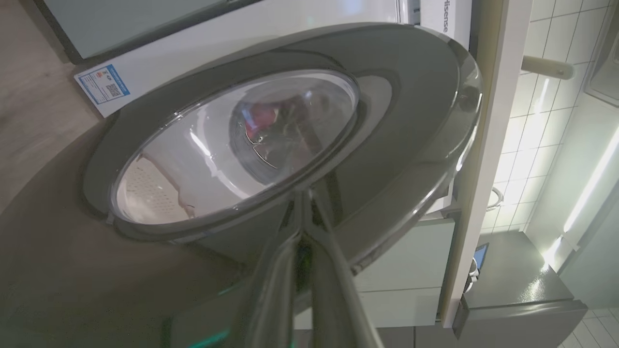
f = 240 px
Point (x=249, y=31) from point (x=126, y=83), distance?
a: 8.0 centimetres
b: 30.9 centimetres
c: 15.7 centimetres
d: 60.8 centimetres
-> b: 30.9 centimetres
Is point (x=311, y=14) more remote from the camera than point (x=126, y=83)?
a: No
b: Yes
-> a: No
How far into the scene is point (x=249, y=31), counting from the camera?
a: 42.3 centimetres
b: 71.7 centimetres
c: 24.9 centimetres
d: 121.8 centimetres
-> a: 42.3 centimetres
what depth is point (x=102, y=25) at
a: 44.0 centimetres
b: 22.8 centimetres
-> a: 44.0 centimetres
how far is it point (x=311, y=14) to point (x=189, y=39)
a: 43.6 centimetres
b: 23.4 centimetres
-> b: 23.4 centimetres
